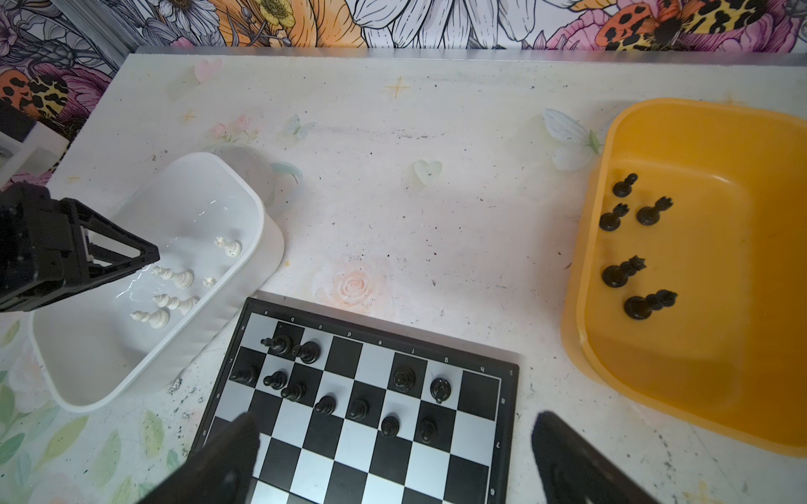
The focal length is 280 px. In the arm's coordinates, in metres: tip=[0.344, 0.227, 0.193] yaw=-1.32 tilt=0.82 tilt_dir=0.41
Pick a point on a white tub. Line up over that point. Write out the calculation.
White tub: at (204, 187)
Going straight down, the gripper lands at: (425, 392)
Error right in the image ≈ -0.263 m
Error up in the image ≈ 0.221 m
Image right, in the arm's axes = (cos(yaw), sin(yaw)) = (cos(-1.32), sin(-1.32)) = (0.248, -0.969)
Image up, in the arm's axes = (-sin(yaw), cos(yaw)) = (0.969, 0.248)
Move = error right × image right + error up × image up = -0.263 × (0.248, -0.969) + 0.221 × (0.969, 0.248) = (0.149, 0.310) m
Goal = tip + move = (0.344, 0.227) + (0.149, 0.310) = (0.493, 0.537) m
Distance to move = √(0.149² + 0.310²) = 0.344 m
Lined up already (within 0.02 m)? 0.344 ≥ 0.02, so no
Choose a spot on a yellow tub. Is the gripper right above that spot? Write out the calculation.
Yellow tub: at (719, 349)
Going straight down, the gripper lands at: (425, 392)
Error right in the image ≈ 0.250 m
Error up in the image ≈ 0.031 m
Image right, in the arm's axes = (cos(yaw), sin(yaw)) = (cos(-1.32), sin(-1.32)) = (0.248, -0.969)
Image up, in the arm's axes = (-sin(yaw), cos(yaw)) = (0.969, 0.248)
Move = error right × image right + error up × image up = 0.250 × (0.248, -0.969) + 0.031 × (0.969, 0.248) = (0.092, -0.235) m
Goal = tip + move = (0.344, 0.227) + (0.092, -0.235) = (0.436, -0.008) m
Distance to move = √(0.092² + (-0.235)²) = 0.252 m
Lined up (within 0.02 m)? 0.252 ≥ 0.02, so no
